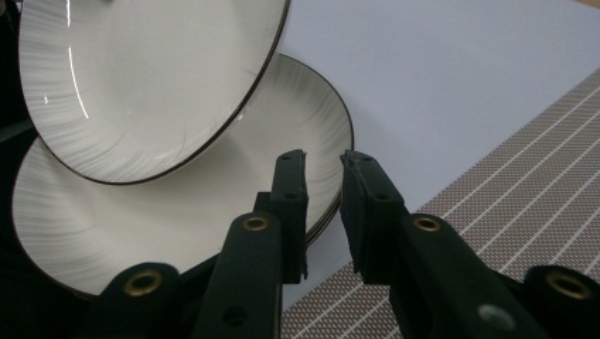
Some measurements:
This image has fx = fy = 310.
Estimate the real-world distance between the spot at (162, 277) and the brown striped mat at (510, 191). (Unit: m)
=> 0.201
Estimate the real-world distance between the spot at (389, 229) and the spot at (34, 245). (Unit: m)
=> 0.170
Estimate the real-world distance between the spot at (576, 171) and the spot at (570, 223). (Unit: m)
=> 0.043
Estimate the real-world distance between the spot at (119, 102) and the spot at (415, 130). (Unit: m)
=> 0.195
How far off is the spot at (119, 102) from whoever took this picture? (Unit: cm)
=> 18.5
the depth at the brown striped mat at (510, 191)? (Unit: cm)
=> 18.6
